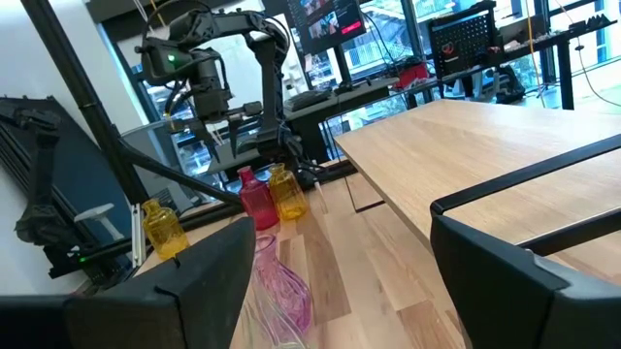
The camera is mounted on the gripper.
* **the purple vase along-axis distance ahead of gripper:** 25.6 centimeters
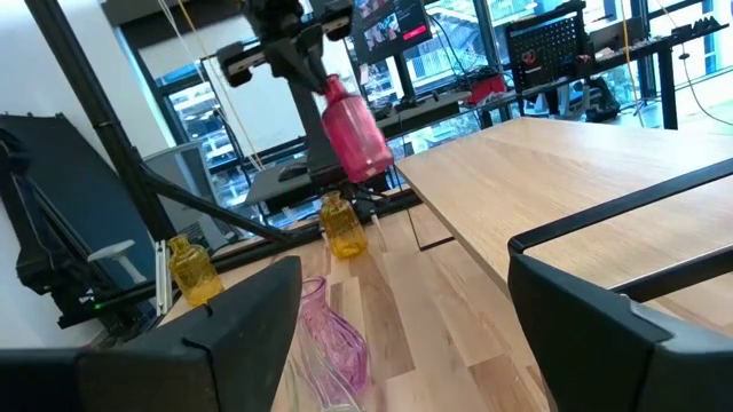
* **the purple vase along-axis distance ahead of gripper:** 25.4 centimeters
